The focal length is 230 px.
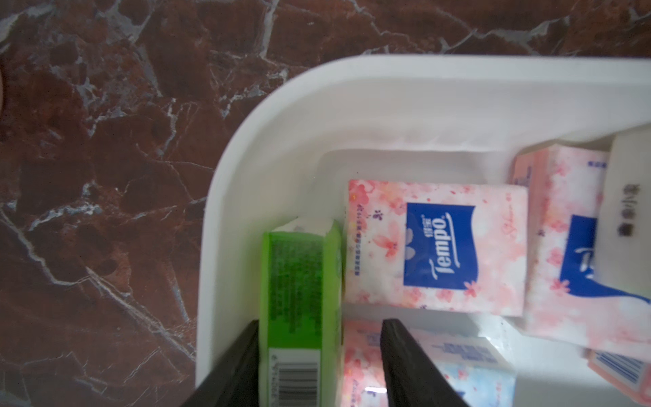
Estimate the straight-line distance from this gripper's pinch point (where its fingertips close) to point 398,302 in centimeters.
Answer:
3.3

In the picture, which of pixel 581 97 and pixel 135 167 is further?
pixel 135 167

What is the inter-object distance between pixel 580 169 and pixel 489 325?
3.20 inches

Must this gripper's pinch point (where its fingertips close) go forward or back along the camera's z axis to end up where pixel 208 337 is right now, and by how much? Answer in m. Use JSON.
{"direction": "back", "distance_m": 0.025}

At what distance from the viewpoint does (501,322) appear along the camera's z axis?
121mm

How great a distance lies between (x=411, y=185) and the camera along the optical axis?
9.8cm

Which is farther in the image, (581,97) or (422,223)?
(422,223)

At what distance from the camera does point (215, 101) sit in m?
0.135

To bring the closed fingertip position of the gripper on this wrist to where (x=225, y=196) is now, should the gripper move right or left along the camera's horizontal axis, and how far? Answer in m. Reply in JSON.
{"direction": "left", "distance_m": 0.029}

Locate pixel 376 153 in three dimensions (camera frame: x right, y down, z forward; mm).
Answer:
(28, -24, 122)

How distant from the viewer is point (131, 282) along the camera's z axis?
146 millimetres

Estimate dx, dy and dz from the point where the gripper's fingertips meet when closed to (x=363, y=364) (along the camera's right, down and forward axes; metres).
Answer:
(0.017, 0.017, 0.005)

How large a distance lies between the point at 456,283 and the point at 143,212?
0.577ft

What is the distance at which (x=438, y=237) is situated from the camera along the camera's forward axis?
9.4 cm

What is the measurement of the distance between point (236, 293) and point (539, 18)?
185mm

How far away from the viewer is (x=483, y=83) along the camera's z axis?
0.062 meters

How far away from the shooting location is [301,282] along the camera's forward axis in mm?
78

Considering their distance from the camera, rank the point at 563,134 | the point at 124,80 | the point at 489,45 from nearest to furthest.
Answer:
the point at 563,134
the point at 489,45
the point at 124,80

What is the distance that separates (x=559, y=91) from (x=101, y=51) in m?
0.224

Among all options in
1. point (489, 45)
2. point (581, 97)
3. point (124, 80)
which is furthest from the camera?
point (124, 80)

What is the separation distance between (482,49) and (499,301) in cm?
11.6

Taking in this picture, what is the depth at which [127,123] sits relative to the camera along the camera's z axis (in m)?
0.141

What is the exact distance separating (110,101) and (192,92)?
0.179ft

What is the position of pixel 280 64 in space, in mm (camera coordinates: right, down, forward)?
(-25, -73, 130)

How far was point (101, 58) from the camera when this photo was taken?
0.140 meters

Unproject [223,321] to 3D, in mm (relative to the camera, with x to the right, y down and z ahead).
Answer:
(-32, 35, 73)
